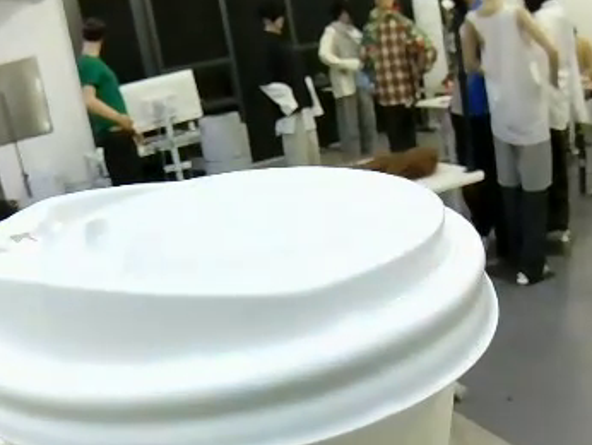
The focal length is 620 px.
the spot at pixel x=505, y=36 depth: 277 cm
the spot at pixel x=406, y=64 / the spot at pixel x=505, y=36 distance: 196 cm
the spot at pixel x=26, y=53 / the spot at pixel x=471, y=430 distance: 551 cm
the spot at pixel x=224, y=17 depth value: 670 cm
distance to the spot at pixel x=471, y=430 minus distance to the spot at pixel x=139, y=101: -283 cm
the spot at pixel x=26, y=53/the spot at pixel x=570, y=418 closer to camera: the spot at pixel x=570, y=418
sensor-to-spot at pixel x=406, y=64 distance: 469 cm
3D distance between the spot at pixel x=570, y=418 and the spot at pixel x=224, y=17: 578 cm
